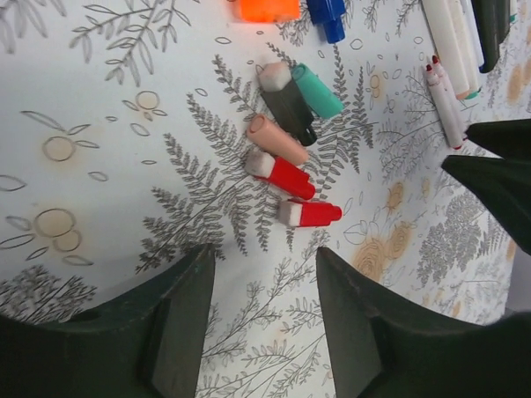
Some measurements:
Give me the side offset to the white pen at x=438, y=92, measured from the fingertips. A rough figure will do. From here, 0.12 meters to the right.
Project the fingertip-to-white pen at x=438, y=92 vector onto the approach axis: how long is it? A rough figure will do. I'd say 0.14 meters.
